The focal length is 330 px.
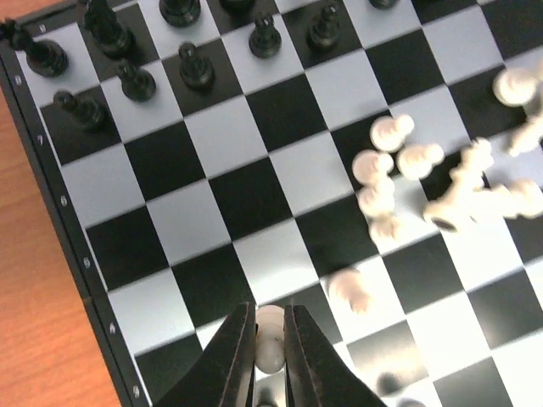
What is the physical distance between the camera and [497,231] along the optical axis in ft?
0.522

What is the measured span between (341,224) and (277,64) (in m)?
0.084

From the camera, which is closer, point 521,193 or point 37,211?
point 521,193

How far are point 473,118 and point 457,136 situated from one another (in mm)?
12

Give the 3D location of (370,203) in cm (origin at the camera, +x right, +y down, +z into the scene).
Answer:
(4.5, -0.1, 14.8)

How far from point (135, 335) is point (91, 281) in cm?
3.3

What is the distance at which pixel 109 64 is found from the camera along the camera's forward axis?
0.527 ft

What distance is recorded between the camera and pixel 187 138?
0.523 ft

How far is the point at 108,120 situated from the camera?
6.28 inches

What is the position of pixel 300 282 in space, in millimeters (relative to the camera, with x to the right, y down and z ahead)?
(15, 37, 157)

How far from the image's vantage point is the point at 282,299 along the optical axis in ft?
0.512

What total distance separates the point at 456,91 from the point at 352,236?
0.088 m

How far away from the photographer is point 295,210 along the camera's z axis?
0.519ft

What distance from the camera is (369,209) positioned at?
14.9 cm

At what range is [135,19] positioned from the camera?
16.2cm
